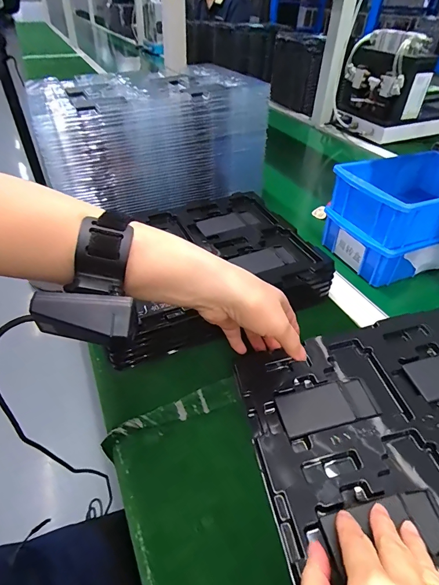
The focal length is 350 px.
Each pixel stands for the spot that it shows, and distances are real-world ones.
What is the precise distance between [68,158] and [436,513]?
0.523m

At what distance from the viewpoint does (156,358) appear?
1.217ft

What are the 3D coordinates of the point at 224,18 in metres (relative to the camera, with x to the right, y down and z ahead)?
(0.024, -1.445, 1.817)

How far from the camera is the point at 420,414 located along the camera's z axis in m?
0.304

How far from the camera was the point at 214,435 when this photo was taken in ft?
1.026

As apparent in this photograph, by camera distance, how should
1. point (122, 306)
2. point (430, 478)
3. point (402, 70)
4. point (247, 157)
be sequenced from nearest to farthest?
point (122, 306), point (430, 478), point (247, 157), point (402, 70)

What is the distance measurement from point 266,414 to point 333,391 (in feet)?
0.217

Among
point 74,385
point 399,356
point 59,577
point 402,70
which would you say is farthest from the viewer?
point 74,385

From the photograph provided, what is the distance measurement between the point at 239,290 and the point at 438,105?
99.1 cm

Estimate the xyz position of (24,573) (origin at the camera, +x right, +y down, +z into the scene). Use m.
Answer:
(-0.208, 0.300, 0.374)

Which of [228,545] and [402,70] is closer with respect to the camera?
[228,545]

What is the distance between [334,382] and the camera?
0.333 m

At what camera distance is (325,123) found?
0.977 m

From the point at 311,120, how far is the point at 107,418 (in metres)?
0.976

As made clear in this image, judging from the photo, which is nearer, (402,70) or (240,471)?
(240,471)

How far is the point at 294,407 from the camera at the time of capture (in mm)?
320

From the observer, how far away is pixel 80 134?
1.425ft

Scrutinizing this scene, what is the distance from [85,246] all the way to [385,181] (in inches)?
18.71

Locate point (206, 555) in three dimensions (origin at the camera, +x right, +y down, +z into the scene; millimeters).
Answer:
(-10, 186, 249)

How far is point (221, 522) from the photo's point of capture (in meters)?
0.264

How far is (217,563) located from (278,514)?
53 millimetres

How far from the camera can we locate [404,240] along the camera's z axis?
43.0 centimetres

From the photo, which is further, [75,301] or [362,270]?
[362,270]
